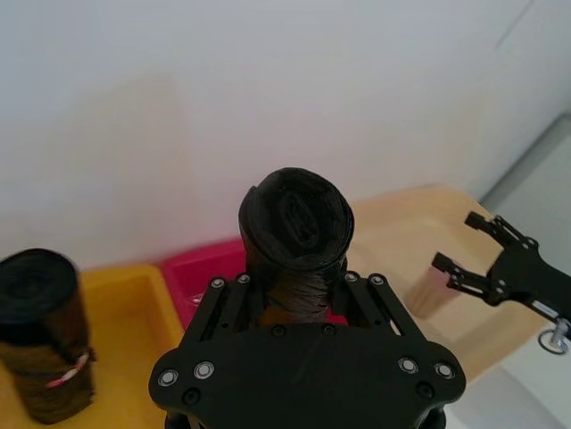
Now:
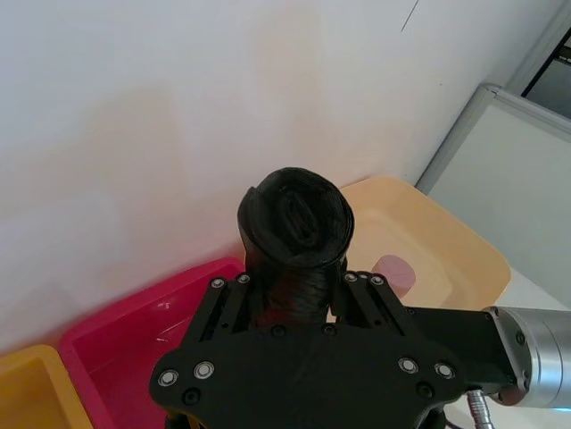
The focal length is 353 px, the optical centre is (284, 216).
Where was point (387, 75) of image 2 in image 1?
[473, 87]
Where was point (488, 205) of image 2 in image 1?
[551, 235]
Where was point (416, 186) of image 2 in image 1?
[476, 206]
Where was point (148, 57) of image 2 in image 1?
[289, 40]
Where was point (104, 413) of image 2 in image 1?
hidden
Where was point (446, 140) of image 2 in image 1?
[516, 164]
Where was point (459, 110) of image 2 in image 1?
[535, 135]
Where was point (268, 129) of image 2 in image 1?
[360, 118]
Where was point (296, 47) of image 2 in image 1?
[401, 49]
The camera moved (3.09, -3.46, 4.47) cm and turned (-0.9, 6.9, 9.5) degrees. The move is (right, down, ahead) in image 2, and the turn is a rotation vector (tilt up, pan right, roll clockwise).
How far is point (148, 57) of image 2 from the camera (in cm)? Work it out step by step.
Same point in image 1: (289, 40)
Lens distortion: small
Without the rotation = (289, 40) rotated by (0.9, -6.9, -9.5) degrees = (216, 36)
Disparity in x = 216 − 148 = 68 px
Pixels from centre = 216 − 284 = -68 px
Depth = (focal length × move right − pixels from centre × move ahead) / disparity = (353 × 3.09 − (-68) × 4.47) / 68 = (1090.77 − (-303.96)) / 68 = 1394.73 / 68 = 20.5 cm
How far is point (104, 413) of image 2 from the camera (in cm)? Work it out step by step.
Same point in image 1: hidden, so can't triangulate
Depth by eye ≈ 25.3 cm
